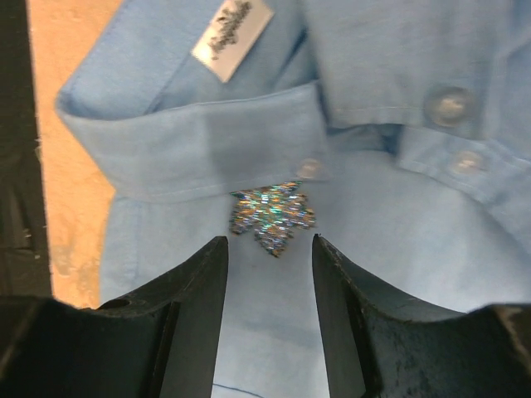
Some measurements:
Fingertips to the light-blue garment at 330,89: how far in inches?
3.1

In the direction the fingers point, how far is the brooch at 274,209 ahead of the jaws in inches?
0.4

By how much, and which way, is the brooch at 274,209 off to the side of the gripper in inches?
right by 0.1

